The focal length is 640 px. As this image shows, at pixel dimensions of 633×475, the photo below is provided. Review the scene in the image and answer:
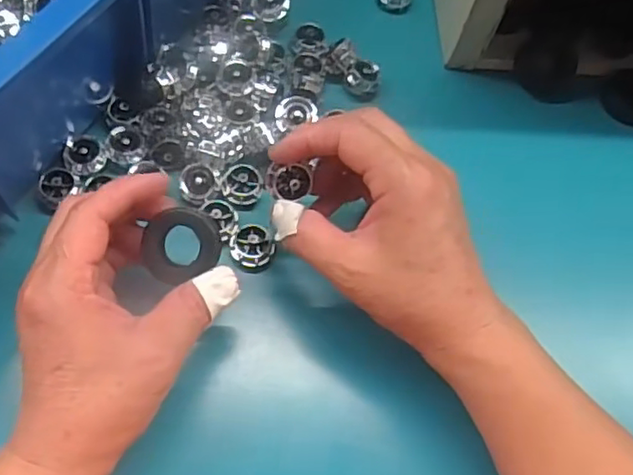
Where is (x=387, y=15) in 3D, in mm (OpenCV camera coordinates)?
(53, -166, 483)

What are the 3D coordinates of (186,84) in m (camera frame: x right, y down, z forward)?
(-0.080, -0.094, 0.387)

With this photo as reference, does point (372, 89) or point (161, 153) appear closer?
point (161, 153)

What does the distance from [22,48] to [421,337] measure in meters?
0.226

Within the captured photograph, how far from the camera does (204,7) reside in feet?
1.437

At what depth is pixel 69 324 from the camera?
25.8 cm

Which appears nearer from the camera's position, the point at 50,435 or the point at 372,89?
the point at 50,435

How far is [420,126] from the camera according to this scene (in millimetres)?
474

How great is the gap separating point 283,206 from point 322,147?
3.8cm

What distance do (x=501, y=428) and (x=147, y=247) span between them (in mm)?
184

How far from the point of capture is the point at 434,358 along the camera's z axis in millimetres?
303

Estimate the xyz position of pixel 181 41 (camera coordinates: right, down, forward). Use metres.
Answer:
(-0.094, -0.135, 0.435)

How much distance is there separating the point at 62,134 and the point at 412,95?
0.247 meters

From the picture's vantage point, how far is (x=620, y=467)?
280 mm

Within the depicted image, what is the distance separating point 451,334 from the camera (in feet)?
0.957

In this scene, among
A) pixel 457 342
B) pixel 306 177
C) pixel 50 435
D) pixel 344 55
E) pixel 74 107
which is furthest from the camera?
pixel 344 55

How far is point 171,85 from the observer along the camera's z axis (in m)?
0.378

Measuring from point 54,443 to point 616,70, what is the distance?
0.431 metres

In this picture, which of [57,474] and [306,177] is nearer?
[57,474]

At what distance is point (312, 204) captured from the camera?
0.354 meters

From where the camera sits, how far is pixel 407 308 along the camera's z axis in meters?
0.295

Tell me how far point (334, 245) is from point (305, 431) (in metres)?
0.097

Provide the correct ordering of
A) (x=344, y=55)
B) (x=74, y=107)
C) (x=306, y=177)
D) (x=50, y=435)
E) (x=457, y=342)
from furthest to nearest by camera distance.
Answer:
(x=344, y=55), (x=74, y=107), (x=306, y=177), (x=457, y=342), (x=50, y=435)
